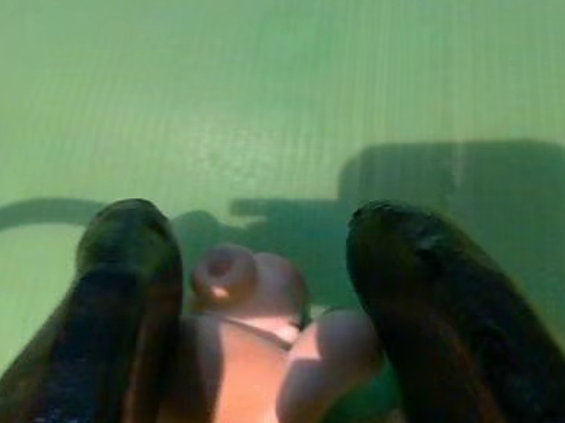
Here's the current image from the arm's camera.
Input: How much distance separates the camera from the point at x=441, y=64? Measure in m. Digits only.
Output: 0.130
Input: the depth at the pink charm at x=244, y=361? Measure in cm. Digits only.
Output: 9.3
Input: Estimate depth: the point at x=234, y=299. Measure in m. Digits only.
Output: 0.102
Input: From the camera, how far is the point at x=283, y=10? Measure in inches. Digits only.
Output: 5.5
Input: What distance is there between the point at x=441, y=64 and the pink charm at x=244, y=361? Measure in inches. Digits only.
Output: 3.1
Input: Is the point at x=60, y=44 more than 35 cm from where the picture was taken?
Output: No.
